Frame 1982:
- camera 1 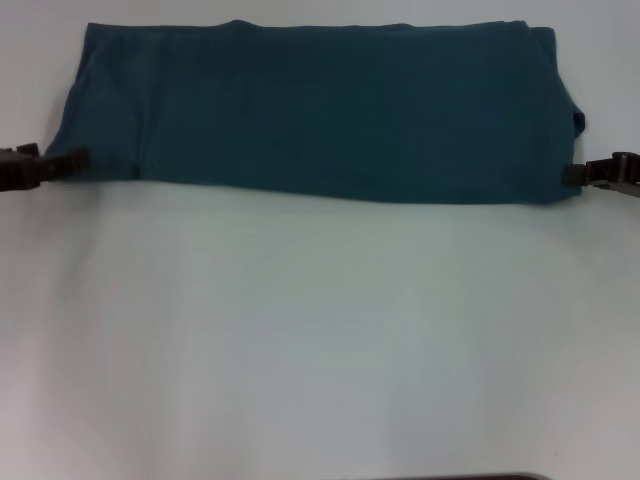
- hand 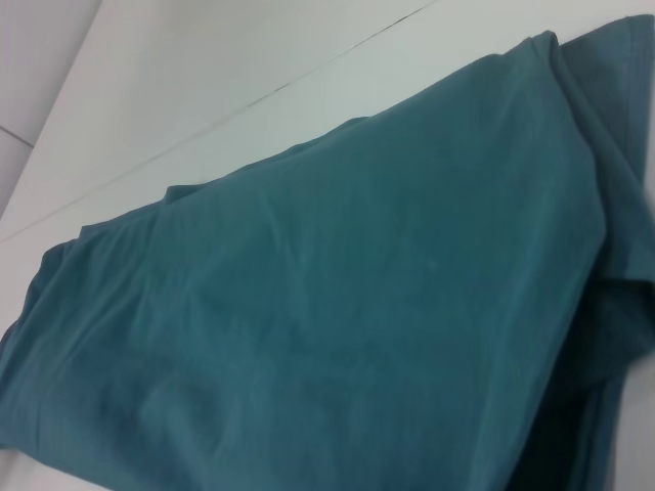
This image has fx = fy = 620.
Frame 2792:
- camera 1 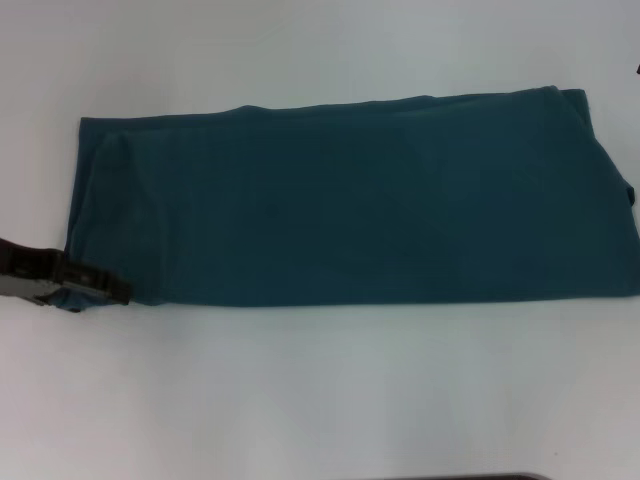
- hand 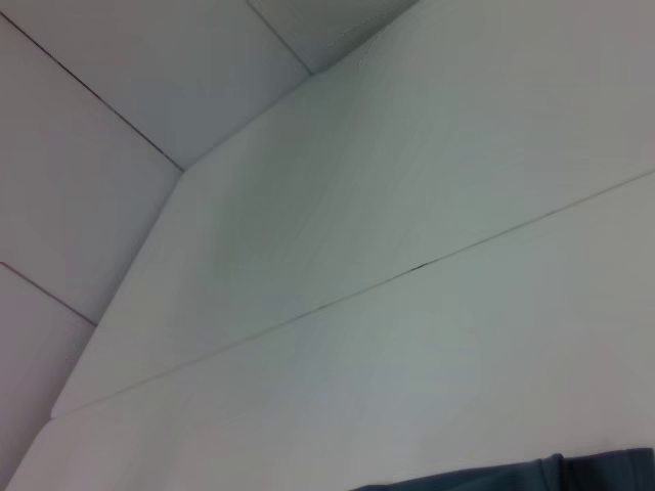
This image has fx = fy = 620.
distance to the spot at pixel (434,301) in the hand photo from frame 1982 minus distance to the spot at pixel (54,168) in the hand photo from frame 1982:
-55 cm.
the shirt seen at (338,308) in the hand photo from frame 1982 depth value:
31 cm.
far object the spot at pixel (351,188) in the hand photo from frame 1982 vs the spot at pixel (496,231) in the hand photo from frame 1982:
The spot at pixel (351,188) in the hand photo from frame 1982.
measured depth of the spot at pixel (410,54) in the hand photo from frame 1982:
39 cm.
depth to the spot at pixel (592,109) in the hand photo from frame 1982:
27 cm.
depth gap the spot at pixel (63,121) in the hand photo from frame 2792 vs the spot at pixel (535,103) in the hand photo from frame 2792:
60 cm.
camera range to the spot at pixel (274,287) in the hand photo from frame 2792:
69 cm.
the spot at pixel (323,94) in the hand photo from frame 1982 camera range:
44 cm.
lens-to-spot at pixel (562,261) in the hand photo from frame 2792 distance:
42 cm.
